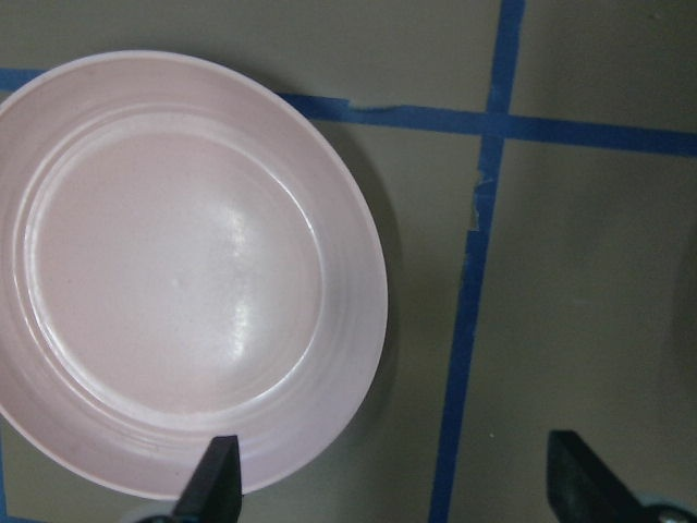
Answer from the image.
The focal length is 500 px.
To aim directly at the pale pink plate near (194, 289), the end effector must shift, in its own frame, up.
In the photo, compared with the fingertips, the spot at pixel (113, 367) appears higher.
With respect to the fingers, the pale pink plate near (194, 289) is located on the left.
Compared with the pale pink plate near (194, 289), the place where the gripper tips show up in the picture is lower.
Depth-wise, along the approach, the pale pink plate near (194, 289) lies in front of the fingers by 8.7 cm.
